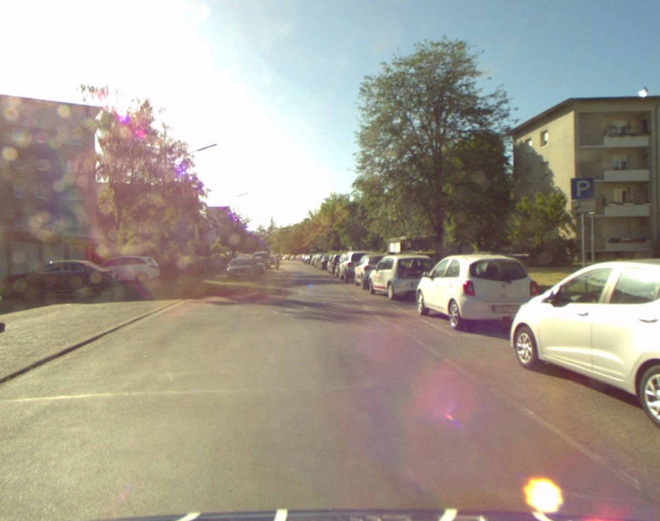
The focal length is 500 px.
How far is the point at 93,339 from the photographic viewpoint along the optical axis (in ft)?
33.7

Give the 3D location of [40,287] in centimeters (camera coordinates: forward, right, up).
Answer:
(1816, -1120, -104)

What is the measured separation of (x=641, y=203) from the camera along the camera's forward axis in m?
42.0

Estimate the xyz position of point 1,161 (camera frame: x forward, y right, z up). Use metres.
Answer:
(42.42, -29.87, 8.95)

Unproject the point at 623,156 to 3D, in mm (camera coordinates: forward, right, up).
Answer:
(43361, 23492, 8456)

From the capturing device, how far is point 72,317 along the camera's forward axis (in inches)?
537

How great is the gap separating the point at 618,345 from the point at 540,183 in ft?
150

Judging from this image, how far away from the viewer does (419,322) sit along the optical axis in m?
12.3

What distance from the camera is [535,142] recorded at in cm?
4782

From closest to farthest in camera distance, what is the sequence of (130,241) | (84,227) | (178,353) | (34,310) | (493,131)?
(178,353)
(34,310)
(493,131)
(84,227)
(130,241)

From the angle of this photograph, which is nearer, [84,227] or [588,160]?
[588,160]

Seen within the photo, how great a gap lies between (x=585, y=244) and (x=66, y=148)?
46.5 m

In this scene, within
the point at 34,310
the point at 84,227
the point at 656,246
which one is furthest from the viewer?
the point at 84,227

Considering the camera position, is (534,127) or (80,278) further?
(534,127)

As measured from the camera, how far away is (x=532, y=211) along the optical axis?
138 feet

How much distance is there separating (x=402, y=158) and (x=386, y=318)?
2959cm

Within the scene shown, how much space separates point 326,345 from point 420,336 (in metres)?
2.22

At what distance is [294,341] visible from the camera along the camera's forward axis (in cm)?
962

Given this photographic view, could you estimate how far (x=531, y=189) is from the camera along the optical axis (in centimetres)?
4866

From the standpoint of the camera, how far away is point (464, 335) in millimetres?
10457

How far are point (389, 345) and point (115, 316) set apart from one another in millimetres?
8684

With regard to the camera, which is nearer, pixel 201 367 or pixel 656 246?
pixel 201 367

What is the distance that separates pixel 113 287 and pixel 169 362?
12.6m
